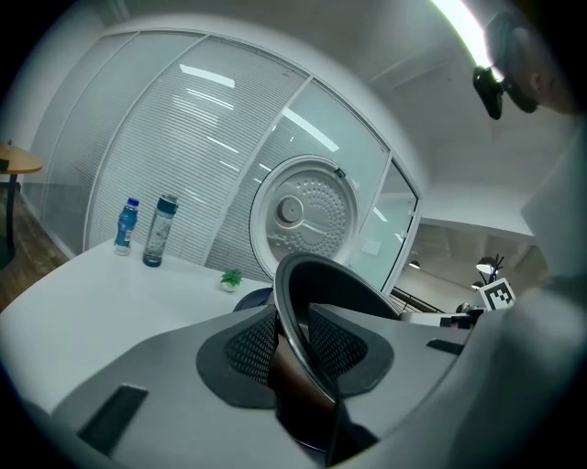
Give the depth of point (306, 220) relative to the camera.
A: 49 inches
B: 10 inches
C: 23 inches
B: 10 inches
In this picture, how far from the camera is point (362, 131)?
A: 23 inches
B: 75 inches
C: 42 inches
C: 42 inches
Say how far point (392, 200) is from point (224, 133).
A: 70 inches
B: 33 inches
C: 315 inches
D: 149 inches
A: 70 inches
